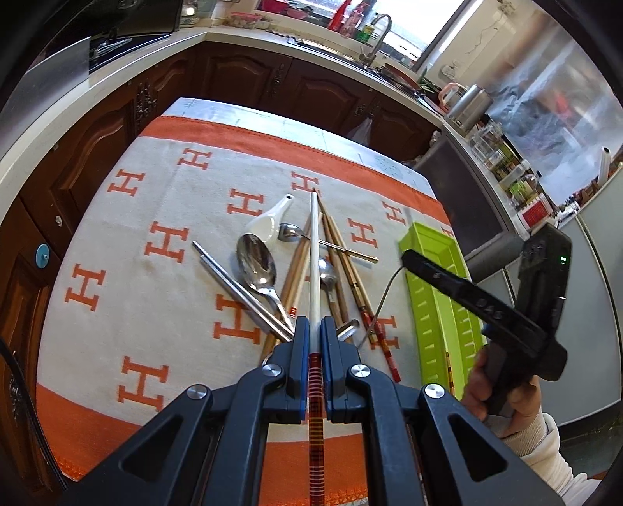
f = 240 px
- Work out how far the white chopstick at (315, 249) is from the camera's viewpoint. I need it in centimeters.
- Around 16.9 cm
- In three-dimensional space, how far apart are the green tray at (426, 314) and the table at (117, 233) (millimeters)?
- Around 397 mm
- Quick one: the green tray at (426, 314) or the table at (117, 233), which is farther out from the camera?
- The green tray
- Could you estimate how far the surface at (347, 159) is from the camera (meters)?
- Around 0.464 m
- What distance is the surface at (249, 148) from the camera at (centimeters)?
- Around 35.1 cm
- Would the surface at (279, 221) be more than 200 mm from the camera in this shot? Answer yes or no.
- Yes
